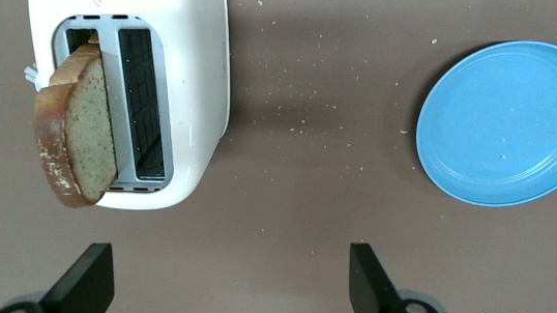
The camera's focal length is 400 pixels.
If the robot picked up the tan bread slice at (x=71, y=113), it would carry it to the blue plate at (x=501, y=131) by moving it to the right in the frame.
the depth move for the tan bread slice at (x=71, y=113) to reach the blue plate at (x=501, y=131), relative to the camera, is farther
